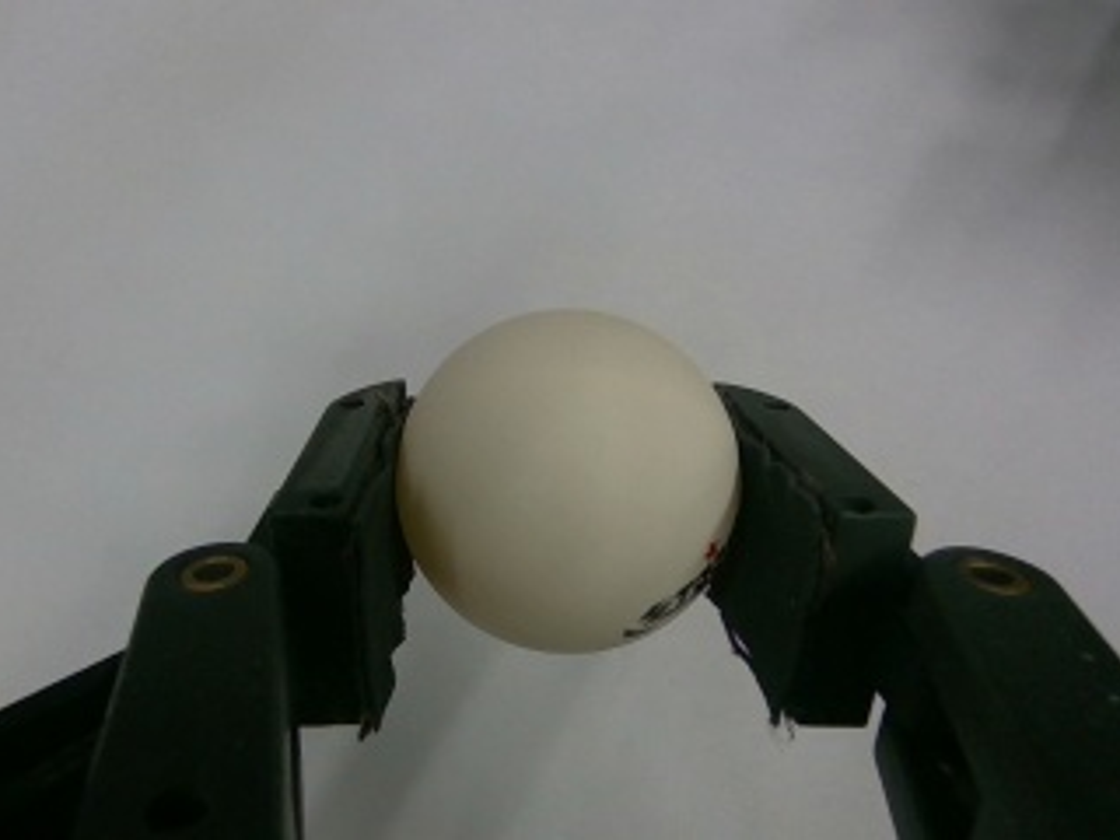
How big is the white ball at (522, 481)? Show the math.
Real size ≈ 3.4 cm
Opposite edges: (397, 481), (736, 481)
Size in the image = 736 - 397 = 339 px
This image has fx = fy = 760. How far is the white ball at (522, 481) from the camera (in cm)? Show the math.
Depth = focal length · real size / size in the image = 760 · 3.4 / 339 = 7.6 cm
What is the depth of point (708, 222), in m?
0.221
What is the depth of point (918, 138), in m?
0.235
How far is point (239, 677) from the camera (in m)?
0.060
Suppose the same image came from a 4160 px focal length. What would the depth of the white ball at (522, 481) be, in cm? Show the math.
Depth = focal length · real size / size in the image = 4160 · 3.4 / 339 = 41.7 cm
